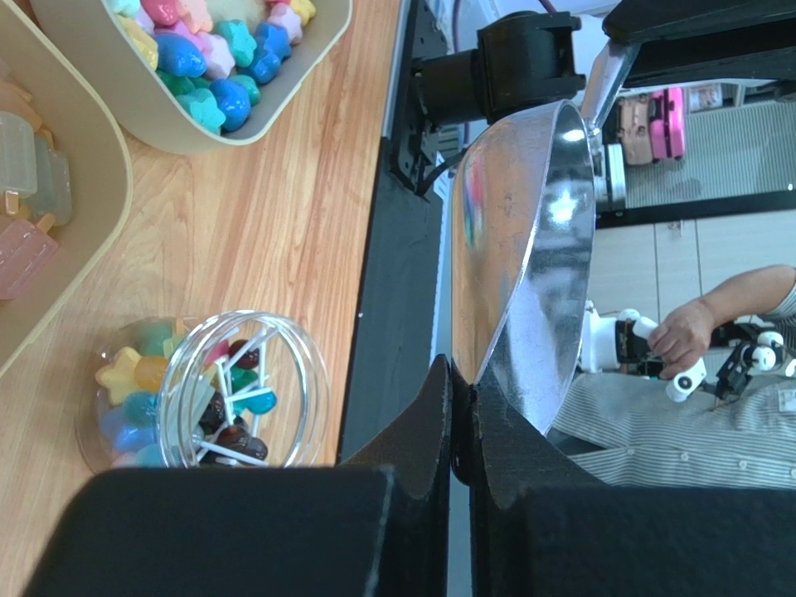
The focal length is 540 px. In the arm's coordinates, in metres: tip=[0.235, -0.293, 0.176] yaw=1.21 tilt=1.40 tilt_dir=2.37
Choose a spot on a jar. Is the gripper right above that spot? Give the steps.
Jar: at (210, 399)
Where the gripper would land: (99, 387)
Offset right in the picture ≈ 0.029 m
Offset up in the picture ≈ -0.003 m
Picture right, in the arm's axes = (cos(yaw), sin(yaw)) = (cos(1.21), sin(1.21)) = (0.353, 0.936)
Picture up, in the arm's axes = (-sin(yaw), cos(yaw)) = (-0.936, 0.353)
Move = offset right × picture right + offset up × picture up = 0.029 × (0.353, 0.936) + (-0.003) × (-0.936, 0.353) = (0.013, 0.026) m
Goal = tip + move = (0.235, -0.293) + (0.013, 0.026) = (0.248, -0.267) m
Length of the move = √(0.013² + 0.026²) = 0.029 m
Lined up (within 0.02 m)? 0.029 ≥ 0.02, so no
